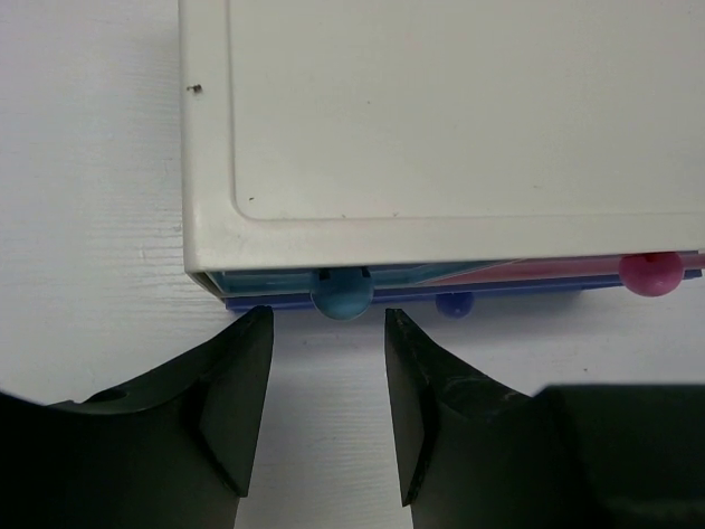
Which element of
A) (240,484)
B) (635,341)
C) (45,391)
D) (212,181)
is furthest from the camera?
(635,341)

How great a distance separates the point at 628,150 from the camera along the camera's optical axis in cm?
11.2

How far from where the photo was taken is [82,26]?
0.794 feet

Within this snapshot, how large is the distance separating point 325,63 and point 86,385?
8.05 inches

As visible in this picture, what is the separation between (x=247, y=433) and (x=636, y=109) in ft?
0.435

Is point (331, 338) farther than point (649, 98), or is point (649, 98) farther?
point (331, 338)

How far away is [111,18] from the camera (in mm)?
246

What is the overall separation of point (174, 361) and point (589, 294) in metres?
0.276

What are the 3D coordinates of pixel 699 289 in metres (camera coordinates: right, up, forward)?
(0.246, -0.017, 0.313)

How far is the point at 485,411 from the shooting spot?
6.5cm

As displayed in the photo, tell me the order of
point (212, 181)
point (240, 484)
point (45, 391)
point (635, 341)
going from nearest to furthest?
point (212, 181), point (240, 484), point (45, 391), point (635, 341)

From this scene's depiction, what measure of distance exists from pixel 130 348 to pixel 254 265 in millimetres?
172

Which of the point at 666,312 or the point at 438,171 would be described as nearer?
the point at 438,171

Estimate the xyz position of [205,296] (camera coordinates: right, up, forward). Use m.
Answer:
(-0.080, -0.018, 0.235)

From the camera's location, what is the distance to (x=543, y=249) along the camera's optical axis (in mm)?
103

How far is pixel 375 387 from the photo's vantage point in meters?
0.249

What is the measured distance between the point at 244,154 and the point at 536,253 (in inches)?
2.72

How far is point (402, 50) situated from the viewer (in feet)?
0.331

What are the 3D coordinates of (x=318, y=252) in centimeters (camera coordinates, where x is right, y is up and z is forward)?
(-0.7, 0.2, 8.9)

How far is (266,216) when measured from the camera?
8.8 cm

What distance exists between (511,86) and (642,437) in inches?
3.72

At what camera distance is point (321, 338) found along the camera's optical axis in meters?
0.246

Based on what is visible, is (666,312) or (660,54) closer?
(660,54)
